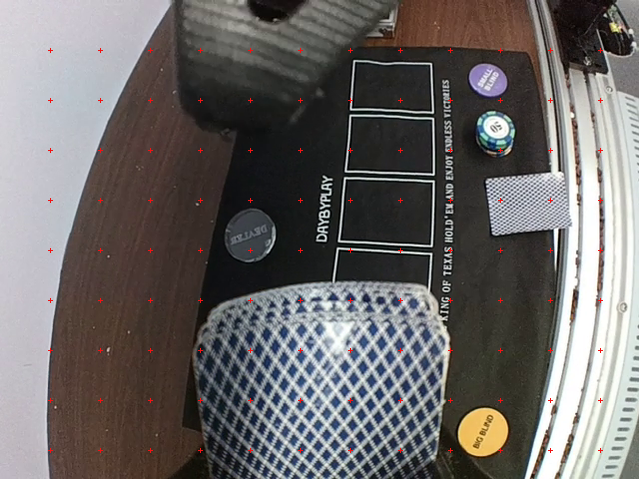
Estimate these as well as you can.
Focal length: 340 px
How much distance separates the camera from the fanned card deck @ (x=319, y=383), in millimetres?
65

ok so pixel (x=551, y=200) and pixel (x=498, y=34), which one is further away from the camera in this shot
pixel (x=498, y=34)

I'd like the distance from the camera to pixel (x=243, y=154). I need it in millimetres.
399

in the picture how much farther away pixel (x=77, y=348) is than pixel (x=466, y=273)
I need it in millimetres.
113

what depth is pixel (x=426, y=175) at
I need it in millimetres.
336

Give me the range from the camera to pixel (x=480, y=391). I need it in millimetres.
276

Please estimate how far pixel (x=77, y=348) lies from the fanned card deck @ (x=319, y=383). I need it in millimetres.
550

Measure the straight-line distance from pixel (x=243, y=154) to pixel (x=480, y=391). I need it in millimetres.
377

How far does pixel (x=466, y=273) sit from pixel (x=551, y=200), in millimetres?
119

